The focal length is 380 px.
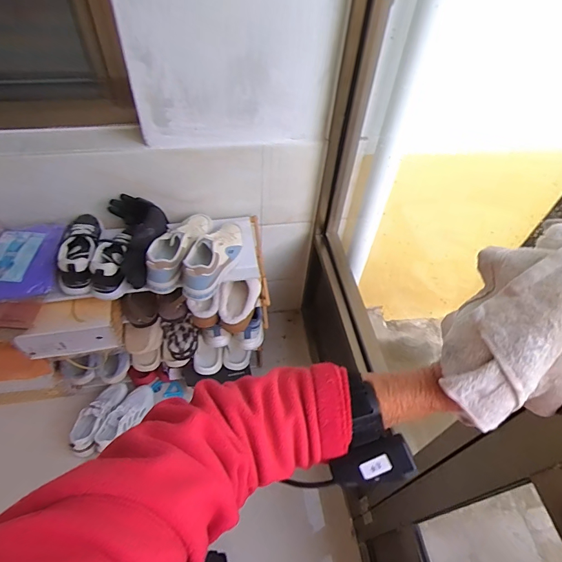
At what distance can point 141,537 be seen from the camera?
212 mm

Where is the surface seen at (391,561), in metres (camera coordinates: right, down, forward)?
(0.307, 0.782, 1.067)

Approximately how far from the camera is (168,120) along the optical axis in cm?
95.6

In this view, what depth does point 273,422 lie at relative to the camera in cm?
32.2

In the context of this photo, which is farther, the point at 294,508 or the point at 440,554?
the point at 294,508

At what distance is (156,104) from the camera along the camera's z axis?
92.0 cm

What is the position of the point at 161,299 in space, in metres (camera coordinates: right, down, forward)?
(-0.348, 0.054, 1.115)

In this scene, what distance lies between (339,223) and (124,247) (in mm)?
676

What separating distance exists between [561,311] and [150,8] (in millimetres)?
905

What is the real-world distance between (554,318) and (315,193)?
98.7 centimetres

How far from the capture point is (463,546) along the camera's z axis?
1.25 m

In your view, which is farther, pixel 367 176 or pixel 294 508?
pixel 294 508

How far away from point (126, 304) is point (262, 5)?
80.8 cm

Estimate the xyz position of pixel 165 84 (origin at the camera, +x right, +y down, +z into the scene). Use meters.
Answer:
(-0.271, -0.460, 0.897)

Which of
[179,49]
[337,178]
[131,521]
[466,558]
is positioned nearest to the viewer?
[131,521]

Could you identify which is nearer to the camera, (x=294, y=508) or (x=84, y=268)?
(x=84, y=268)

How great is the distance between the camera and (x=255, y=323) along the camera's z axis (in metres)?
1.18

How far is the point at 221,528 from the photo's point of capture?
281 mm

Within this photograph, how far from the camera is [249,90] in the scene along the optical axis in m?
0.95

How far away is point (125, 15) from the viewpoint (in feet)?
2.60

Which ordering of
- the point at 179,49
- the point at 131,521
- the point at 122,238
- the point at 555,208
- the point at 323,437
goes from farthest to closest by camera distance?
the point at 555,208
the point at 122,238
the point at 179,49
the point at 323,437
the point at 131,521

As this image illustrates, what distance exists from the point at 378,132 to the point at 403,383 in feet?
2.96

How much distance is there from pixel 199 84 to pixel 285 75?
0.685 ft
